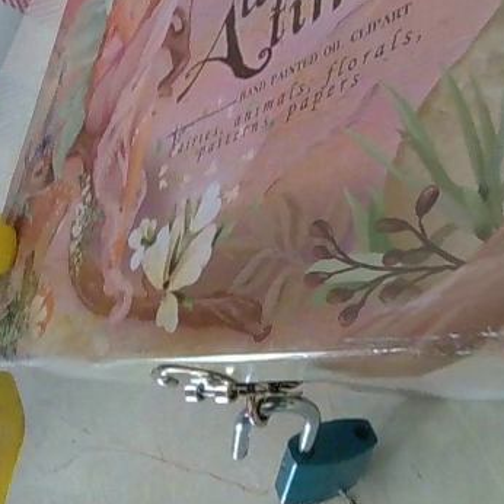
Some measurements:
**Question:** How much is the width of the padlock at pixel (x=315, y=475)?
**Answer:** 2.8 cm

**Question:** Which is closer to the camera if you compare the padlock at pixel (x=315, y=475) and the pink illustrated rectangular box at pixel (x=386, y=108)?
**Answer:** the pink illustrated rectangular box

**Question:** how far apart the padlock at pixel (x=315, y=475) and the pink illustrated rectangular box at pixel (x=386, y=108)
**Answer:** 10.5 cm

